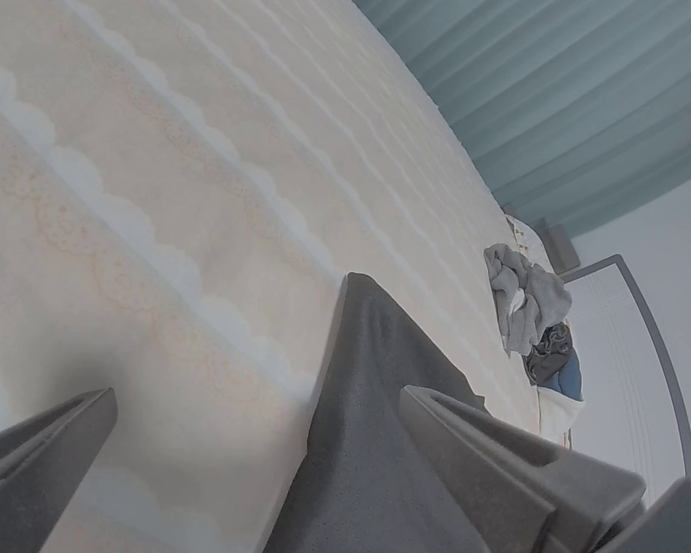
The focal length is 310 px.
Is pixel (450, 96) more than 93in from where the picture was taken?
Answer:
no
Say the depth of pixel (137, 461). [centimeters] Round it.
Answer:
8cm
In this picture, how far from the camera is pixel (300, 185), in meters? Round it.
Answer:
0.20m
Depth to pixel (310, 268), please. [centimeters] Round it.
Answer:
18cm
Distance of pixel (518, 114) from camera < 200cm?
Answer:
yes
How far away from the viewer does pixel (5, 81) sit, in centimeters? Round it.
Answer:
6cm
